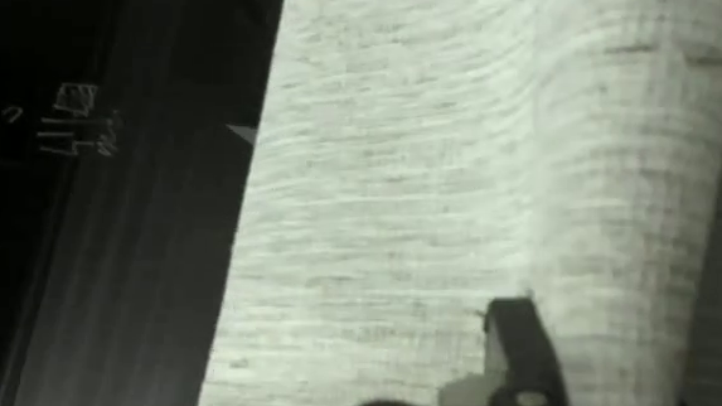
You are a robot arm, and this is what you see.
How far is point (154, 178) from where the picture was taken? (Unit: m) Looks like 1.568 m.
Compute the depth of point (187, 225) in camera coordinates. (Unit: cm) The camera is 154.7 cm from point (187, 225).
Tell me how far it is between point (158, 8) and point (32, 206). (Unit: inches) 15.9 in or so.
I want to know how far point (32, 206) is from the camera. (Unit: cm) It's roughly 158.9 cm from the lens.
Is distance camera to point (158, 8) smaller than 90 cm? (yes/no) no
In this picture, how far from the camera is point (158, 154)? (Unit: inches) I'd estimate 62.0 in.
